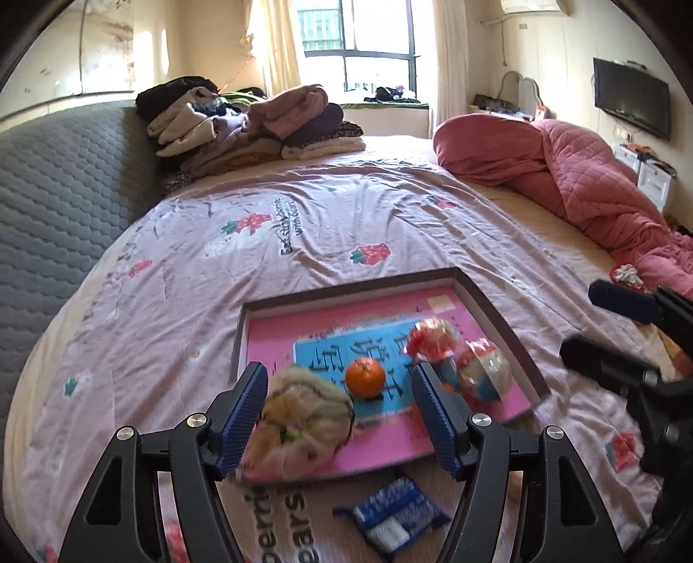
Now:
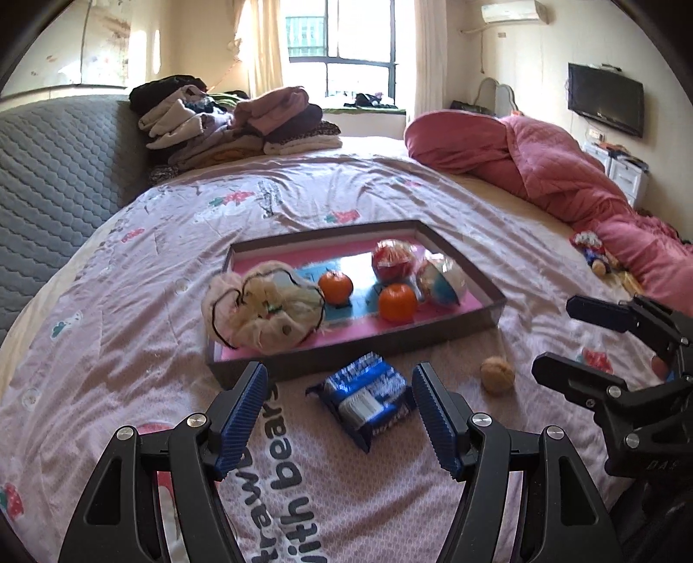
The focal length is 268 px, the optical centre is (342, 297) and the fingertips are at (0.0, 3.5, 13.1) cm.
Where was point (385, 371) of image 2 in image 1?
[414, 499]
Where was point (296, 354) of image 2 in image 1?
[323, 478]
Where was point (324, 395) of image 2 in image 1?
[352, 519]
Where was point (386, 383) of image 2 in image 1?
[415, 511]
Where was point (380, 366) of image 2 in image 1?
[410, 494]
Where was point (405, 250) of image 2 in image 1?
[447, 336]
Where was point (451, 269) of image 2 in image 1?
[498, 369]
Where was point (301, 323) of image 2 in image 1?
[327, 445]
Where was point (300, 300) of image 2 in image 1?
[326, 416]
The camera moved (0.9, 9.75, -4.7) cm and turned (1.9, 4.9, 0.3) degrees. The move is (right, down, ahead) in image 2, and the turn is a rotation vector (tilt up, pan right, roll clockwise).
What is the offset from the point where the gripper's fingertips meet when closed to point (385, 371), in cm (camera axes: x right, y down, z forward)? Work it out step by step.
Match in image 1: (414, 499)
Lens distortion: too large to triangulate
Estimated depth ≈ 19.8 cm
Right of the camera ≈ 3.3 cm
Down from the camera ≈ 5.7 cm
Offset = (right, down, depth) - fingertips = (3.3, 5.7, 19.8) - (0.0, 3.5, 13.1) = (3.3, 2.2, 6.7) cm
Would the fingertips close on that exact spot? no
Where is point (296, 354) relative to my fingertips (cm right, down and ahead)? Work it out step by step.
Match in image 1: (323, 478)
Lens distortion: too large to triangulate
Estimated depth ≈ 20.9 cm
Right of the camera ≈ -3.6 cm
Down from the camera ≈ 4.6 cm
Offset = (right, down, depth) - fingertips = (-3.6, 4.6, 20.9) - (0.0, 3.5, 13.1) = (-3.6, 1.1, 7.8) cm
Would the fingertips close on that exact spot? no
